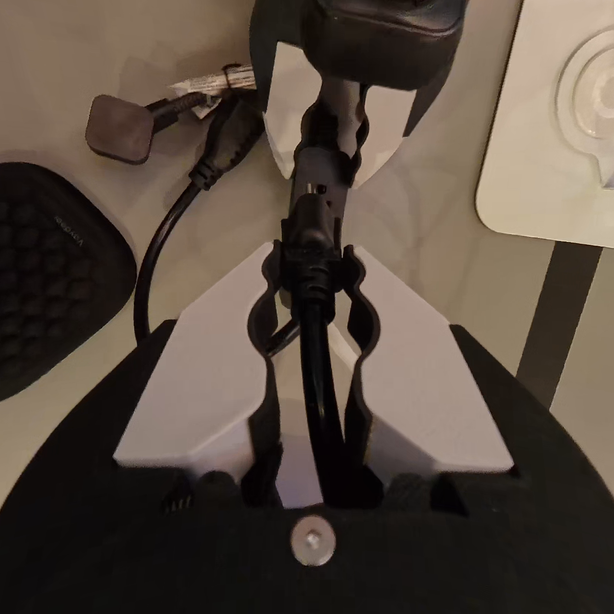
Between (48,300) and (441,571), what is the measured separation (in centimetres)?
29.7

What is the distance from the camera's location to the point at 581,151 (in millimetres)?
285

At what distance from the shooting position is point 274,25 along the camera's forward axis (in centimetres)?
16.6

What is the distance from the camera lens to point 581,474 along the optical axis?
0.207 ft

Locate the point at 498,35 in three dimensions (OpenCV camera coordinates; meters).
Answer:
(0.139, -0.198, 0.255)

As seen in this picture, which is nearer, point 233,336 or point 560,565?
point 560,565

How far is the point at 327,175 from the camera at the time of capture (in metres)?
0.25

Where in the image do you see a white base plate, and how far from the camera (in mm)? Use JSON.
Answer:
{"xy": [587, 82], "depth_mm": 261}

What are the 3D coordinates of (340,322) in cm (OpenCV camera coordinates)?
(2.8, 1.2, 31.8)

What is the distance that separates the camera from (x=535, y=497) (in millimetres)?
60

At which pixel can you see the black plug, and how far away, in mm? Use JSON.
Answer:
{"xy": [309, 225], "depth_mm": 131}

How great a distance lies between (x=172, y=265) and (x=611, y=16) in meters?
0.37

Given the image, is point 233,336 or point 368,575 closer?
point 368,575

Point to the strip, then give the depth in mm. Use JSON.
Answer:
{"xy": [319, 173], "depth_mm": 250}

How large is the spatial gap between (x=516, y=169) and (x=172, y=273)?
11.12 inches

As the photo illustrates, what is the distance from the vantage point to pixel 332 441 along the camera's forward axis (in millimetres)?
95

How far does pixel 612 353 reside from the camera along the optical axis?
1.178ft

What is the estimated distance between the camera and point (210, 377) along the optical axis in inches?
3.13

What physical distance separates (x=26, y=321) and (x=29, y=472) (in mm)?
257
